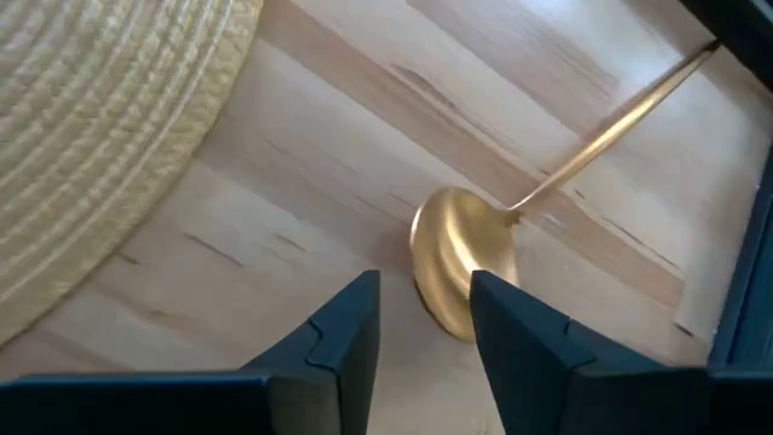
Input: What is the distance that the fingertips are from the gold spoon?
(1) 3.7 cm
(2) 5.4 cm
Output: 1
